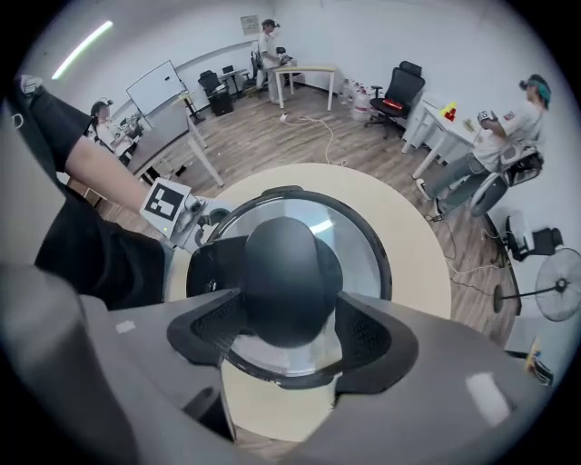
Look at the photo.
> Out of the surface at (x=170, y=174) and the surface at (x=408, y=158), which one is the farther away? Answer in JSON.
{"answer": "surface at (x=170, y=174)"}
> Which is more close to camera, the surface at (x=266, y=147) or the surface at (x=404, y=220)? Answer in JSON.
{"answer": "surface at (x=404, y=220)"}
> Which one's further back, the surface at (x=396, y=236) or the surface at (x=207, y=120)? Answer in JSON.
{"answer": "surface at (x=207, y=120)"}
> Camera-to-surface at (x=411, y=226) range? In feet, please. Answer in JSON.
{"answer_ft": 1.3}
